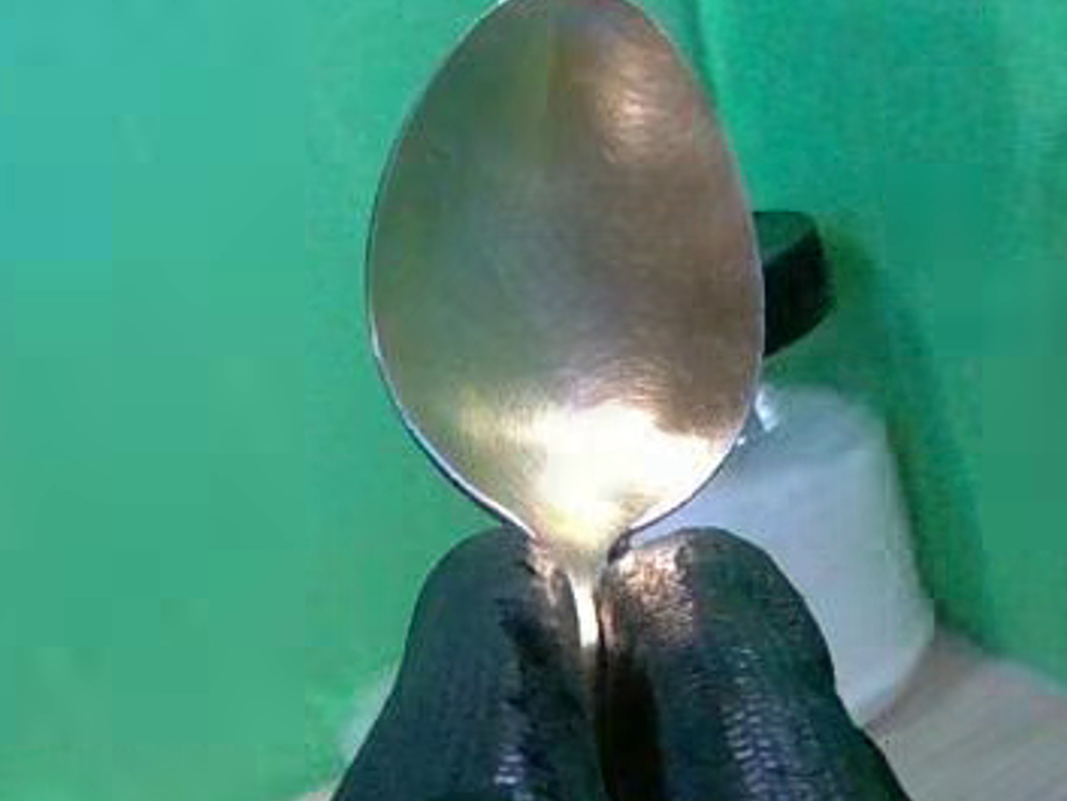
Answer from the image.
1. Measured side to side, is the spoon larger than 6 cm? True or false?
False
2. depth from camera for the spoon
Measure in centimeters. Leave out the unit.
11.8
